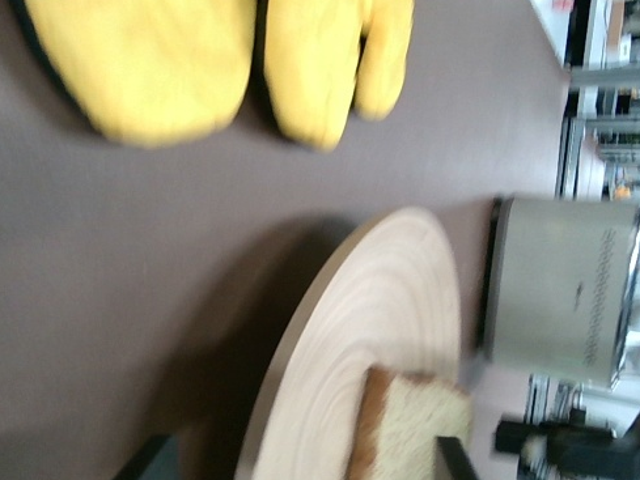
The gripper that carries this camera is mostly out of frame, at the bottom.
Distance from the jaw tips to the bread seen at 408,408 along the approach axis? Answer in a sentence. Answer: Projected onto the approach axis, the distance from the fingertips to the bread seen at 408,408 comes to 19.9 centimetres.
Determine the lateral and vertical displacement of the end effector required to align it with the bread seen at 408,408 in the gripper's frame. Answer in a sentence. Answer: Aligning the claw with the bread seen at 408,408 in the gripper frame takes 6.2 centimetres to the right and 4.8 centimetres down.
